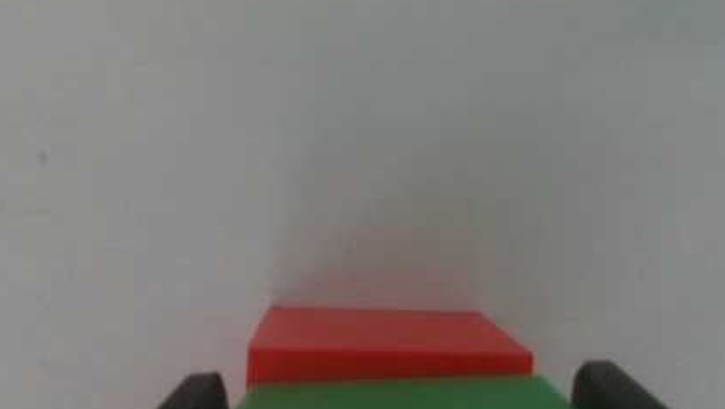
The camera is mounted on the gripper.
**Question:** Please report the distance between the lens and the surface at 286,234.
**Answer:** 18.4 cm.

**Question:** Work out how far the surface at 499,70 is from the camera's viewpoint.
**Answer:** 18.4 cm.

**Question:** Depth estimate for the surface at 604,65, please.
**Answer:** 18.4 cm.

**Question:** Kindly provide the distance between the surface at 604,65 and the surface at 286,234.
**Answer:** 8.4 cm.

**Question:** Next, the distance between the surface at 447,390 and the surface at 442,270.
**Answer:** 5.4 cm.

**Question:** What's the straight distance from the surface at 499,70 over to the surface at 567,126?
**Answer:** 2.1 cm.

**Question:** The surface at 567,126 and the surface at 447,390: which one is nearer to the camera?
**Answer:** The surface at 447,390.

